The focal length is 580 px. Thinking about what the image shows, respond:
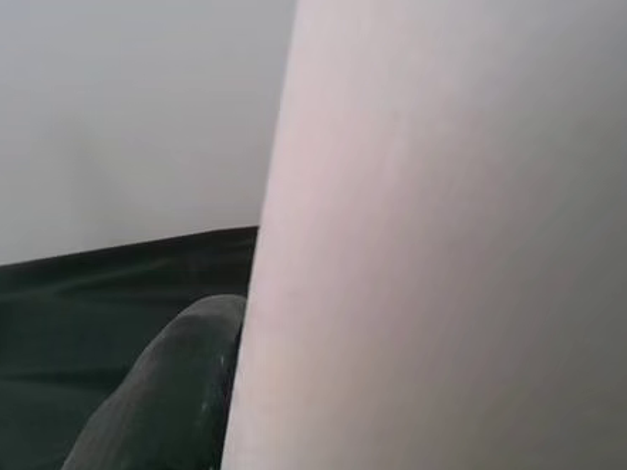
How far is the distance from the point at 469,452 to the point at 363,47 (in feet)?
0.130

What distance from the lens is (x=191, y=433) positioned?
0.059 metres

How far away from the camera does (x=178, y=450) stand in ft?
0.189

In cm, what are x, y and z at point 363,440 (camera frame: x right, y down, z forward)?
(0.5, 2.1, 5.7)

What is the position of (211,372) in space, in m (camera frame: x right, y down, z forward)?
(-0.012, 0.016, 0.065)

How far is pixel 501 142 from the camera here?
0.160 feet

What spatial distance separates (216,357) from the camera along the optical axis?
0.221 ft

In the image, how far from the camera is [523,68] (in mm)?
47

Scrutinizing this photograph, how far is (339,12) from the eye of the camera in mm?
52

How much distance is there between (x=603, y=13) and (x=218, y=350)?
51 mm

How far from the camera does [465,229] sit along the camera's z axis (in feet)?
0.165

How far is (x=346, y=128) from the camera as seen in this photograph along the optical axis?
53 mm

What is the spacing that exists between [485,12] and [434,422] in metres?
0.037

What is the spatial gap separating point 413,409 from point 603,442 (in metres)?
0.018

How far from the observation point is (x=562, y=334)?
0.051 meters

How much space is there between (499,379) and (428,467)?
0.039 ft

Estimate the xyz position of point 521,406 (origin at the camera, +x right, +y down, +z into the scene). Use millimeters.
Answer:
(20, 16, 54)

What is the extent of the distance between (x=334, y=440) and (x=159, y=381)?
21 millimetres
